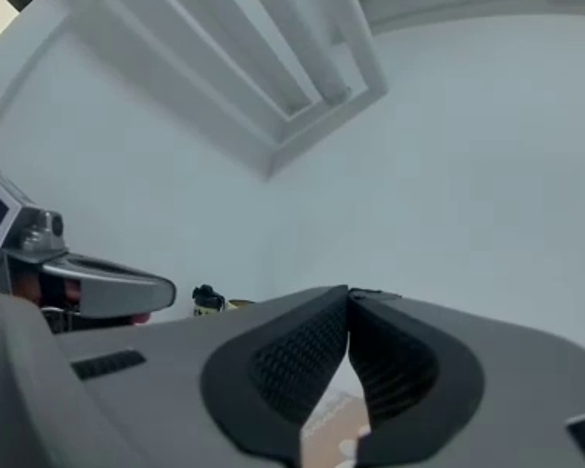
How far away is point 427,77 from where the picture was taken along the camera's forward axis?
704 millimetres

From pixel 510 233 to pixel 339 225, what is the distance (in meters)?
0.55

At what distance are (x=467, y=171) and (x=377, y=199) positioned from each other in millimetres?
313

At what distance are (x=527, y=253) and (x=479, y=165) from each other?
0.31 m

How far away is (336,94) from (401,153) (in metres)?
0.45

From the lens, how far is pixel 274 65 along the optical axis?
0.87 m

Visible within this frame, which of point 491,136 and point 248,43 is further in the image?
point 248,43

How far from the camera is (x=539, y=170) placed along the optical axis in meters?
0.43

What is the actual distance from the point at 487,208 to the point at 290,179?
771mm

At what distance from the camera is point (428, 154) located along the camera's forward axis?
25.91 inches

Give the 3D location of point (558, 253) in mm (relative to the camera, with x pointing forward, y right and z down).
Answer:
(386, 686, 106)

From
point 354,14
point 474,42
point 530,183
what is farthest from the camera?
point 474,42

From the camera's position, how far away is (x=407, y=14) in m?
0.98

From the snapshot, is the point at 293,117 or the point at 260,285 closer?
the point at 260,285

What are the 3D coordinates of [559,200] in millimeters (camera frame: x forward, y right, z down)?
(389, 740, -40)

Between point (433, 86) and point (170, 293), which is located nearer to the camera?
point (170, 293)

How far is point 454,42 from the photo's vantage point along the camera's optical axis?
25.22 inches

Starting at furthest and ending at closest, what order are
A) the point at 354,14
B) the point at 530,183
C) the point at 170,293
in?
the point at 354,14 > the point at 530,183 > the point at 170,293

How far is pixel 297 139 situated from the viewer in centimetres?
104.3

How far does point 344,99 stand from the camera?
0.93 m

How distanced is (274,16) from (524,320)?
1229 mm

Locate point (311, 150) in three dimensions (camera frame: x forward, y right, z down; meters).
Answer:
(0.977, 0.077, -0.366)

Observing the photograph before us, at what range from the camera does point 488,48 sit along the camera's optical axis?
1.774 ft
